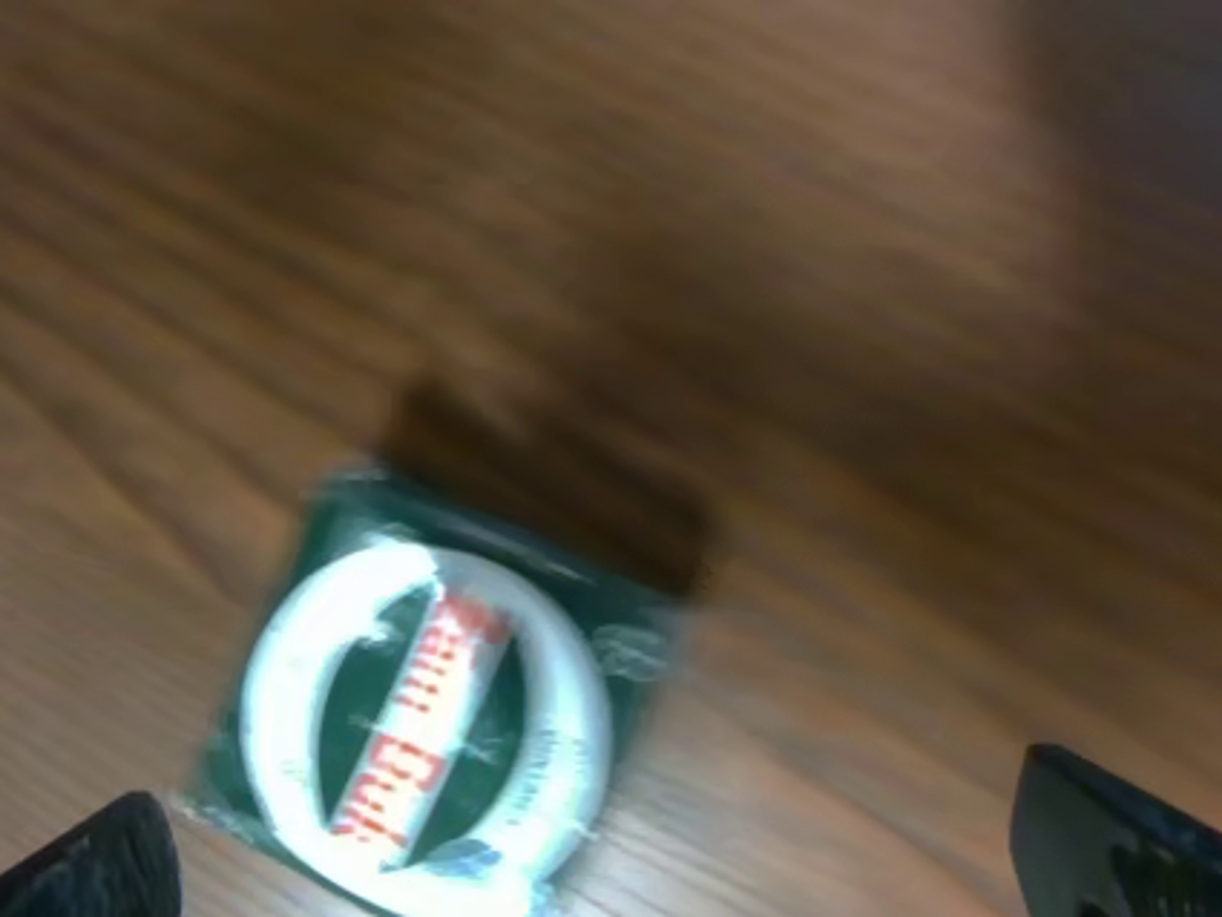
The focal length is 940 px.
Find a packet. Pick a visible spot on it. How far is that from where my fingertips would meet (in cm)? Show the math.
Where the fingertips would meet: pixel (564, 856), depth ~ 9.5 cm
Packet: pixel (464, 656), depth ~ 14.3 cm
Ahead = object depth - fingertip depth = 14.3 - 9.5 = 4.8 cm
Right of the fingertips ~ -1.5 cm
Down from the fingertips ~ -1.3 cm
Total distance = sqrt(ahead**2 + right**2 + down**2) = sqrt(4.8**2 + (-1.5)**2 + (-1.3)**2) = 5.2 cm
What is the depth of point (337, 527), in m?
0.146
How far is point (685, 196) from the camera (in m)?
0.164
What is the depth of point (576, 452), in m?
0.165
